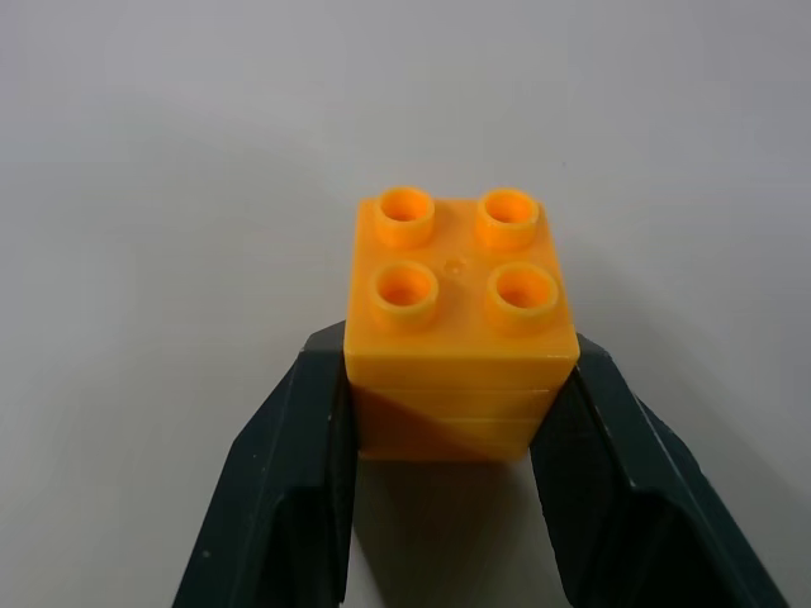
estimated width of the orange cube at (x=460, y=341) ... 3.2 centimeters.
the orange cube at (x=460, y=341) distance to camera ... 6.9 centimeters.
